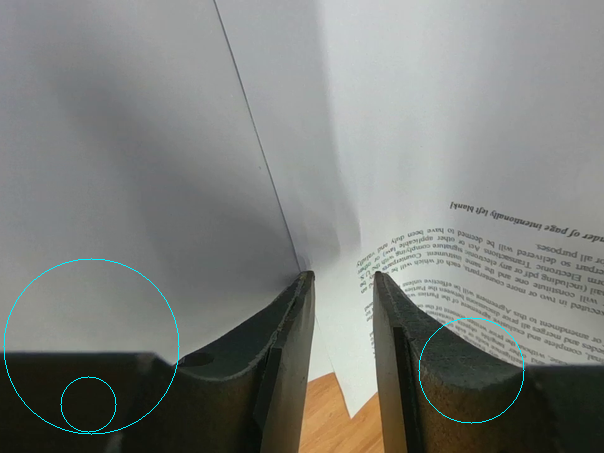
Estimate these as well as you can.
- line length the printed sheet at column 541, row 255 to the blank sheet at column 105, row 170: 13 centimeters.
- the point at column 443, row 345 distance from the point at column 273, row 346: 3 centimeters.
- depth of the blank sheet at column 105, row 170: 9 centimeters.
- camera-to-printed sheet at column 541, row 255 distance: 13 centimeters.
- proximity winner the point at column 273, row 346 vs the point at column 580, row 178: The point at column 273, row 346.
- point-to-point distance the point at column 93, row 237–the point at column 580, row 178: 14 centimeters.
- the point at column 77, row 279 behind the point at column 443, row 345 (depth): 2 centimeters.
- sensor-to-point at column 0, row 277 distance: 9 centimeters.
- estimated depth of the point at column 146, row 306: 12 centimeters.
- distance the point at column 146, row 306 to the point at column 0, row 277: 3 centimeters.
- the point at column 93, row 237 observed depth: 10 centimeters.
